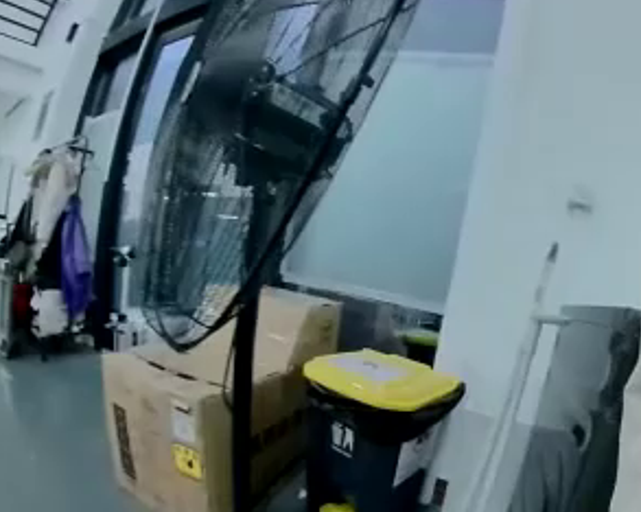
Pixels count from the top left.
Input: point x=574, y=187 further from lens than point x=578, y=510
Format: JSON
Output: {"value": true}
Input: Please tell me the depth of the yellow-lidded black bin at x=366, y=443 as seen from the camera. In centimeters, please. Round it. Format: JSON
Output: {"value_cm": 78}
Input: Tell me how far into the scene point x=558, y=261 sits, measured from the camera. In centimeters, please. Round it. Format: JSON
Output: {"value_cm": 87}
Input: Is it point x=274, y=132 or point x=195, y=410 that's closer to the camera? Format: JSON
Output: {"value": "point x=274, y=132"}
